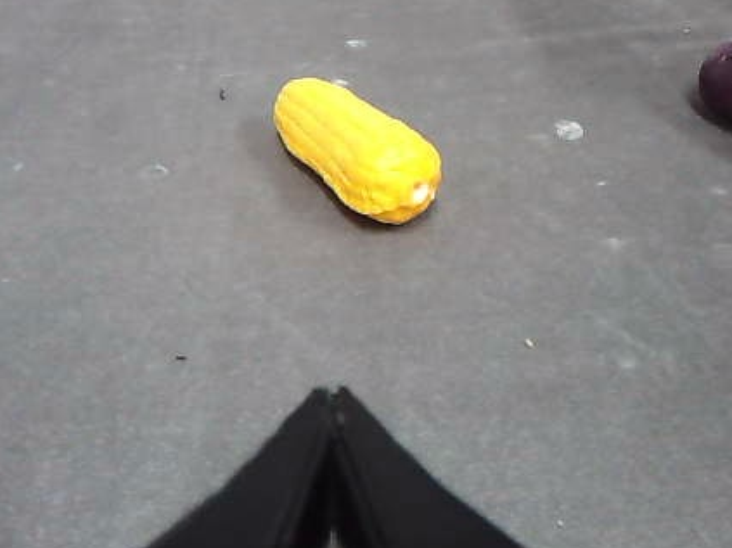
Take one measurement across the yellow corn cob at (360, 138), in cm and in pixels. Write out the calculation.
True size ≈ 4.6 cm
Opposite edges: (329, 189), (378, 109)
Apparent size = √((378 - 329)² + (189 - 109)²) = 94 px
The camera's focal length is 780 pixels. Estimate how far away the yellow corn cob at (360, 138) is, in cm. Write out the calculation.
Depth = focal length · true size / apparent size = 780 · 4.6 / 94 = 38.2 cm
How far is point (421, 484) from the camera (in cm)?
9.4
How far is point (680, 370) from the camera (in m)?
0.290
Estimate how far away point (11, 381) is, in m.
0.291
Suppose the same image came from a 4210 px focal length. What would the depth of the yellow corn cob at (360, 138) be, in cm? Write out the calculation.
Depth = focal length · true size / apparent size = 4210 · 4.6 / 94 = 206.0 cm
